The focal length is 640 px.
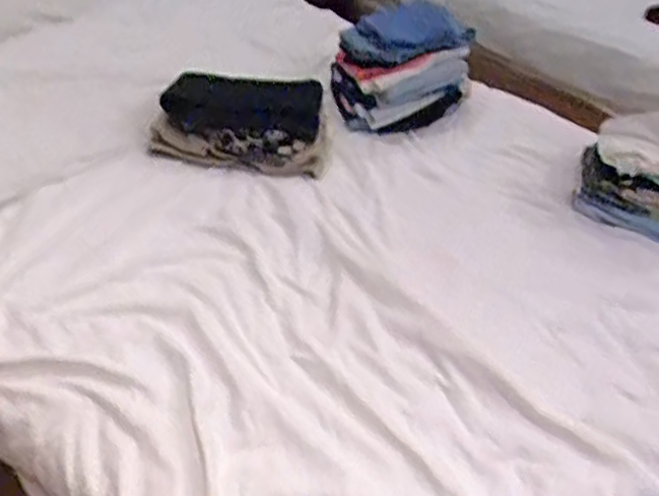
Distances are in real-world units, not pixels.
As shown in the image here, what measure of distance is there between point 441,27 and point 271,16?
0.52 meters

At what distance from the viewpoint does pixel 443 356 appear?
98.4 centimetres

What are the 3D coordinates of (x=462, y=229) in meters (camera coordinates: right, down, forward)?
(0.263, -0.037, 1.276)

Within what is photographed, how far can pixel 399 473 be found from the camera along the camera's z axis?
0.84 m

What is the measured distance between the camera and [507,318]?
42.23 inches

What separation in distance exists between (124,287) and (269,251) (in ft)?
0.84

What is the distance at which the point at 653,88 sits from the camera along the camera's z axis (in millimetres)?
1956

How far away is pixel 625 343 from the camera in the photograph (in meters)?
1.08

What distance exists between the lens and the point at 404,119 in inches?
57.75

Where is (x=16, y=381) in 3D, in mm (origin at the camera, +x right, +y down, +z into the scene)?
(-426, 182, 876)

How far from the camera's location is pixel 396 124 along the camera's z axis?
147.4 cm

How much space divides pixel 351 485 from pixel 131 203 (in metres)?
0.67

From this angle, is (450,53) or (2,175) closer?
(2,175)

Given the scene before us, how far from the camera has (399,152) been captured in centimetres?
144.7

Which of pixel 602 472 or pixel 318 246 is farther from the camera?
pixel 318 246

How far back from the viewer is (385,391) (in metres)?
0.94

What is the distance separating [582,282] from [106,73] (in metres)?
1.13

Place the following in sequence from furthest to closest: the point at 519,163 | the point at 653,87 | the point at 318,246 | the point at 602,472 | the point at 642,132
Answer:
the point at 653,87 > the point at 519,163 > the point at 642,132 > the point at 318,246 > the point at 602,472

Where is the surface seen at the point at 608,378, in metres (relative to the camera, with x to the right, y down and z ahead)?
(0.438, 0.205, 1.012)

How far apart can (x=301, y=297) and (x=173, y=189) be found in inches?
14.40

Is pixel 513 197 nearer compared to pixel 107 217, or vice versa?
pixel 107 217

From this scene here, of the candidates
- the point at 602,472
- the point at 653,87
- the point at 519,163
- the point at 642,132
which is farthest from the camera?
the point at 653,87

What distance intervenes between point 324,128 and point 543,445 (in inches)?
32.77
